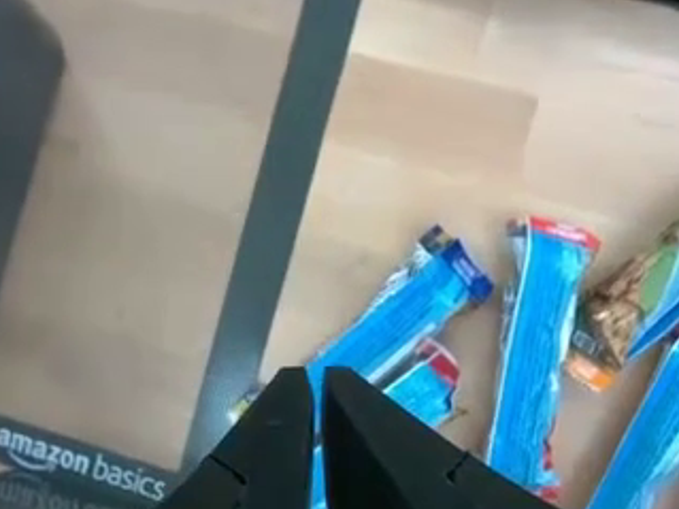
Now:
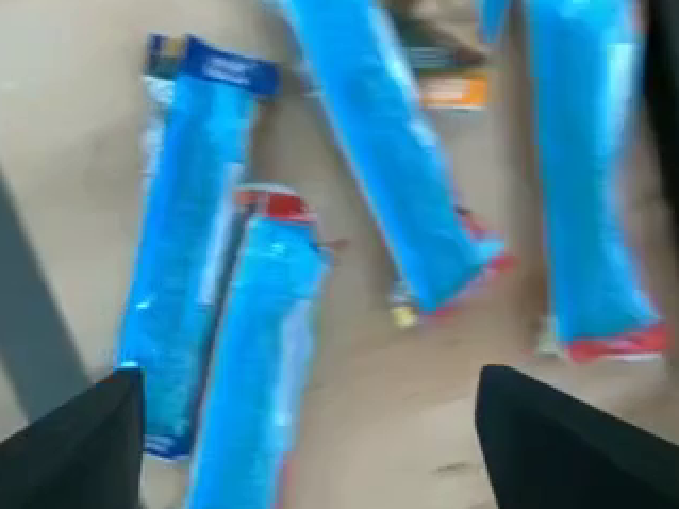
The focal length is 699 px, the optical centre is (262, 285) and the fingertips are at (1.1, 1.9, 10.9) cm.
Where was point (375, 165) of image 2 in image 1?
[514, 383]
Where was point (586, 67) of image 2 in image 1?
out of view
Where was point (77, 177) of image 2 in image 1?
[337, 267]
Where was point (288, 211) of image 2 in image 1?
[445, 372]
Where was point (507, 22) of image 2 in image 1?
[649, 355]
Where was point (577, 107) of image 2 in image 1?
[660, 433]
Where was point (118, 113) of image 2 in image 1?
[386, 249]
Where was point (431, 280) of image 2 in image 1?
[502, 470]
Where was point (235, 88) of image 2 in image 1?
[462, 283]
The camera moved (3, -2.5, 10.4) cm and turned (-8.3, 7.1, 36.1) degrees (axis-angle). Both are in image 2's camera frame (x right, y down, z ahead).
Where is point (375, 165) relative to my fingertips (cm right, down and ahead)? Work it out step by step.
In image 1: (514, 383)
Lens distortion: small
Without the rotation = (514, 383) rotated by (8.3, -7.1, -36.1) degrees = (405, 150)
Parallax in x = 405 - 375 = 30 px
Pixels from centre = 405 - 262 = 143 px
Depth = (focal length * move right - pixels from centre * move ahead) / parallax = (699 * 3 - 143 * 10.4) / 30 = (2097 - 1487.2) / 30 = 609.8 / 30 = 20.3 cm
Right of the camera = (x - centre x) * depth / focal length = (375 - 262) * 20.3 / 699 = 3.3 cm
Down from the camera = (y - centre y) * depth / focal length = (165 - 285) * 20.3 / 699 = -3.5 cm
From the fingertips = (right, down, depth) - fingertips = (3.3, -3.5, 20.3) - (1.1, 1.9, 10.9) = (2.2, -5.4, 9.4) cm
Between the fingers? no
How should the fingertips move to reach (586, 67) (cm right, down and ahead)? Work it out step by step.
In image 1: out of view, so can't triangulate
Depth ~ 20.7 cm
Right of the camera = (x - centre x) * depth / focal length = (586 - 262) * 20.7 / 699 = 9.6 cm
Down from the camera = (y - centre y) * depth / focal length = (67 - 285) * 20.7 / 699 = -6.5 cm
From the fingertips = (right, down, depth) - fingertips = (9.6, -6.5, 20.7) - (1.1, 1.9, 10.9) = (8.5, -8.4, 9.8) cm
Between the fingers? no
